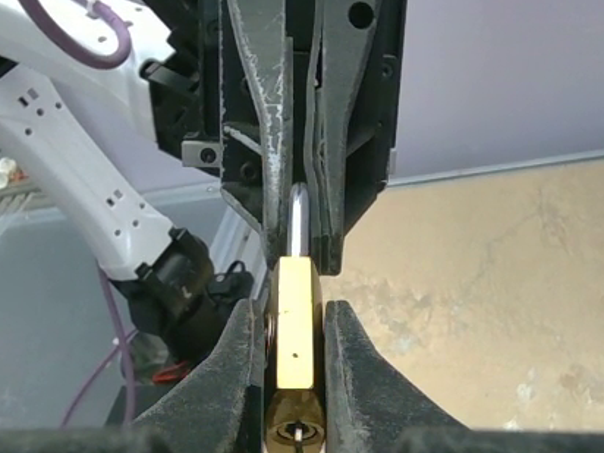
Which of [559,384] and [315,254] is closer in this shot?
[315,254]

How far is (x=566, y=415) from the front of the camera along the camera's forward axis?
496mm

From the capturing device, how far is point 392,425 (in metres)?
0.077

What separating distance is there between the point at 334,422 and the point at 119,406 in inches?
24.66

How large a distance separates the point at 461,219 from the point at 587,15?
244 mm

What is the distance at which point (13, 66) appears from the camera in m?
0.482

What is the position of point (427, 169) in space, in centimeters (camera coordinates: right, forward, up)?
(16.1, 82.4, 7.3)

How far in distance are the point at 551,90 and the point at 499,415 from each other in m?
0.388

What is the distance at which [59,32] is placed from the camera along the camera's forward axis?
0.359m

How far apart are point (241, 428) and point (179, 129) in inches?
11.52

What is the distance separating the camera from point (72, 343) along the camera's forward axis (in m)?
0.762

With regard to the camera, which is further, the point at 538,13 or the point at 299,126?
the point at 538,13

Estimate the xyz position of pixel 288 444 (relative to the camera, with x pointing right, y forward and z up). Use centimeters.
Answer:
(-0.3, 11.7, -4.1)

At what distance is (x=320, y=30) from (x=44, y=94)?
14.77 inches

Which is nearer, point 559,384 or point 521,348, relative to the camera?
point 559,384

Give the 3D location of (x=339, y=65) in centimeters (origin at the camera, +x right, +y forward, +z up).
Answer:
(1.1, 18.5, 4.6)

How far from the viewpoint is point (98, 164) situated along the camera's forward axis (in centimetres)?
53.6

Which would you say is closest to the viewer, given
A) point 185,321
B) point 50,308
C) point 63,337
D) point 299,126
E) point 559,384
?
point 299,126

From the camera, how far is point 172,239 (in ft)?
1.916

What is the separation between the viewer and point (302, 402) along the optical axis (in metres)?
0.114

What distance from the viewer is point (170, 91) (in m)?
0.338

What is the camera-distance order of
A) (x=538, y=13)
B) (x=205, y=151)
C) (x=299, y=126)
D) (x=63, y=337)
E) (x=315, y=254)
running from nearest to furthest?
(x=315, y=254)
(x=299, y=126)
(x=205, y=151)
(x=538, y=13)
(x=63, y=337)

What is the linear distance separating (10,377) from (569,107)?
0.727 m
